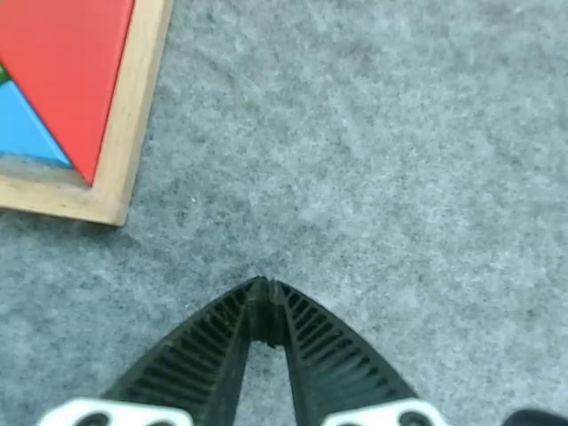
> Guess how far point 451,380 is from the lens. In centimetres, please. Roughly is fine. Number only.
13
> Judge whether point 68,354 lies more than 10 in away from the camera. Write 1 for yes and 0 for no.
0
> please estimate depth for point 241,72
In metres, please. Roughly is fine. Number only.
0.14
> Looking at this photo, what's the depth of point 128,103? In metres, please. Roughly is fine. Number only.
0.13
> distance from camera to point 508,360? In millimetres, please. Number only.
137
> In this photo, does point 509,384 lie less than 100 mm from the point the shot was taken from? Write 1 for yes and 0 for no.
0
